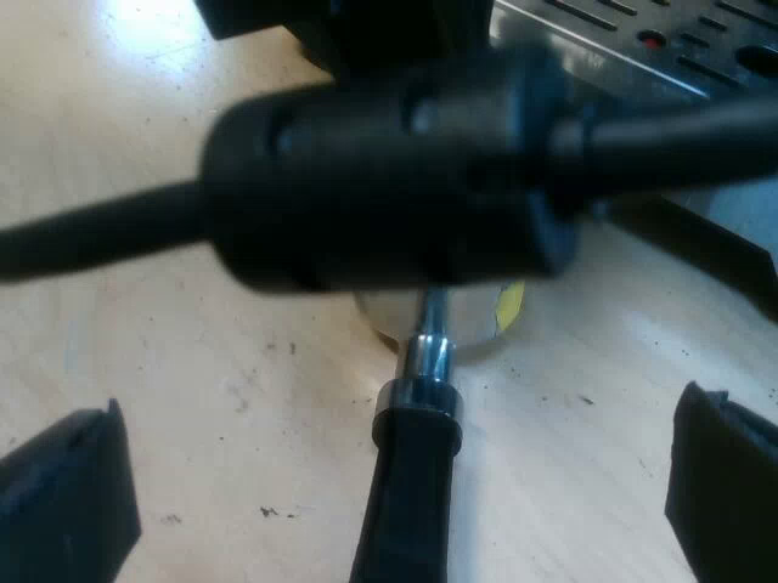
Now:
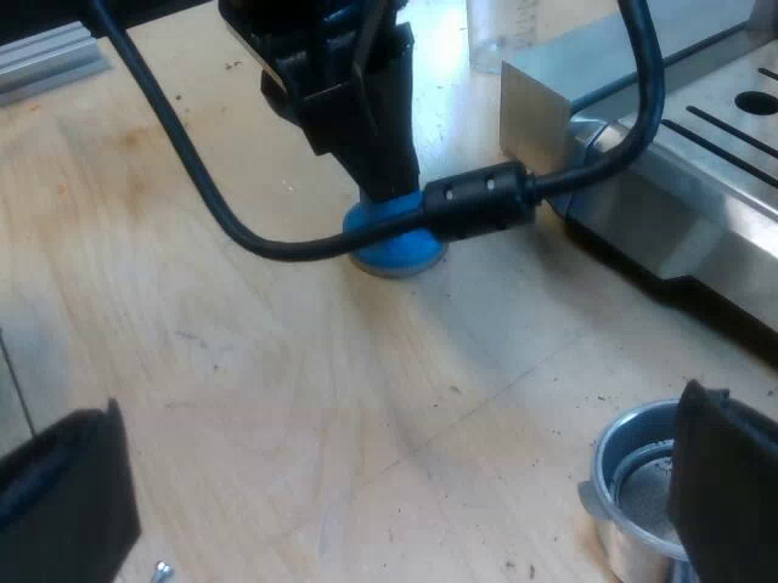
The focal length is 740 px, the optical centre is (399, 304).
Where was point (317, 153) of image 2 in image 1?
moved
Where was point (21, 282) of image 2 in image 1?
out of view
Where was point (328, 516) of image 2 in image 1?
[72, 336]
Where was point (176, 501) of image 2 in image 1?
out of view
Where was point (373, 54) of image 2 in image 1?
out of view
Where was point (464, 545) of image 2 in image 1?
[224, 338]
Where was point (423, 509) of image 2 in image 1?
[178, 314]
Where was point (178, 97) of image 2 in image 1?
out of view
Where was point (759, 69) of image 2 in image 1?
out of view
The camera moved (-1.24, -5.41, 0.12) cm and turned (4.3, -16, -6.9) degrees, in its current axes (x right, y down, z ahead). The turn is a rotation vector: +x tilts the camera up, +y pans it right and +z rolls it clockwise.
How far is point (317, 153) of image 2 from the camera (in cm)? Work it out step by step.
Same point in image 1: it moved, so can't triangulate
Depth ≈ 26.6 cm
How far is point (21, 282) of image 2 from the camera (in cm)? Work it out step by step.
Same point in image 1: out of view, so can't triangulate
Depth ≈ 36.4 cm
